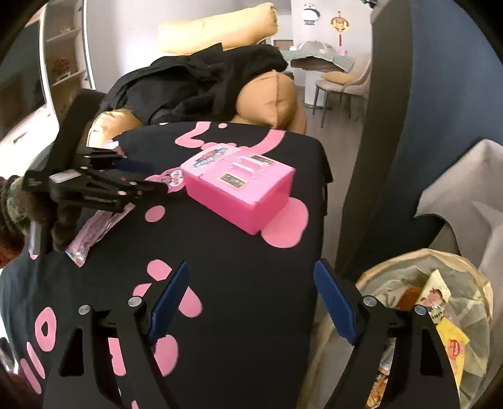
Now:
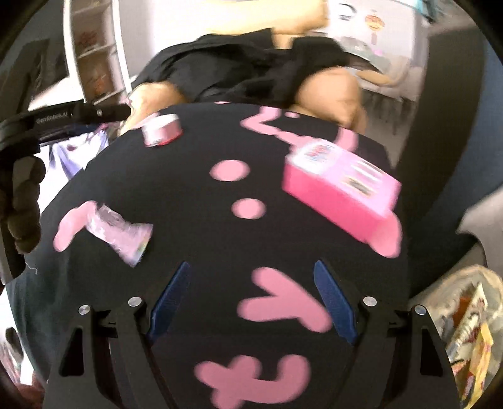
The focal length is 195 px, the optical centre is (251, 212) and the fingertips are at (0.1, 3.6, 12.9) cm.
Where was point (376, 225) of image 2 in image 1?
[255, 215]
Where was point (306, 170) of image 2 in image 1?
[192, 174]
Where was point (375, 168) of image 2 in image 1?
[265, 159]
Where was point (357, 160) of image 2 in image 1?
[245, 156]
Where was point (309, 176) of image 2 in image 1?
[194, 179]
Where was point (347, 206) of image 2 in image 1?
[224, 200]
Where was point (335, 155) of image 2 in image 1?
[222, 156]
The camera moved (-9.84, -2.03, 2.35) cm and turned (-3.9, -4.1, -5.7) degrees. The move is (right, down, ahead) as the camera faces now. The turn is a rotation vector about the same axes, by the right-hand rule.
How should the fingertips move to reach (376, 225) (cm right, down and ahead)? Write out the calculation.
Match in image 1: (255, 215)
Lens distortion: too large to triangulate
Depth by eye ~ 14.8 cm
Right of the camera ~ 11.1 cm
Down from the camera ~ 1.2 cm
Offset = (right, down, depth) - fingertips = (11.1, 1.2, 14.8) - (0.1, 3.6, 12.9) = (11.0, -2.4, 1.9) cm
Between the fingers? no
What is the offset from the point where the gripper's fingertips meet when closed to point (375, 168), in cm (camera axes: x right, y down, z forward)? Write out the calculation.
Match in image 1: (265, 159)
Lens distortion: too large to triangulate
Depth by eye ~ 17.5 cm
Right of the camera ~ 13.3 cm
Down from the camera ~ -4.7 cm
Offset = (right, down, depth) - fingertips = (13.3, -4.7, 17.5) - (0.1, 3.6, 12.9) = (13.2, -8.3, 4.6) cm
Between the fingers? no
